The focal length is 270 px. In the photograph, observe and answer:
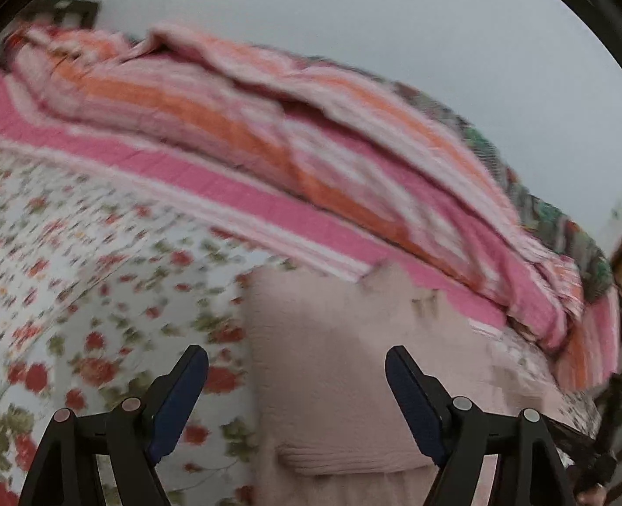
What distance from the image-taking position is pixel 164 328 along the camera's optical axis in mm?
145

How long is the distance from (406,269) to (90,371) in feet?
1.187

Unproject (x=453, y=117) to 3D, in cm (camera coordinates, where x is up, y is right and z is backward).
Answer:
(27.4, 28.3, -43.2)

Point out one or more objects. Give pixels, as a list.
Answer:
- floral bedsheet [62, 280]
- pale pink ribbed sweater [346, 368]

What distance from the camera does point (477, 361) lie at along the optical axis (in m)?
0.272

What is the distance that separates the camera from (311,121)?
0.990 ft

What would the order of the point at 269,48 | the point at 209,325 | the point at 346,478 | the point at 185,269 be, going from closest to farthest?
the point at 346,478 < the point at 209,325 < the point at 185,269 < the point at 269,48

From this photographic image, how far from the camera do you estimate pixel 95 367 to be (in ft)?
0.326

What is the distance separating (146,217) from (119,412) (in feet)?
0.686

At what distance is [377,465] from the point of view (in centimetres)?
11.4

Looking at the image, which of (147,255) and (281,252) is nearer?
(147,255)

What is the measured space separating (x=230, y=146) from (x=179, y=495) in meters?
0.339

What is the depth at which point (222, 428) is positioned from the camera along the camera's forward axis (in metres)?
0.112

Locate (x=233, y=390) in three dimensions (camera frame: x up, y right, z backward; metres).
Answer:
(-0.079, -0.044, -0.136)

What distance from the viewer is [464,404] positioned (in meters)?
0.064

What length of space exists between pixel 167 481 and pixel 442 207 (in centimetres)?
39.6

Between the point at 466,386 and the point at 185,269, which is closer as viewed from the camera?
the point at 185,269

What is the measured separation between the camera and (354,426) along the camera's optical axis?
13.4 centimetres
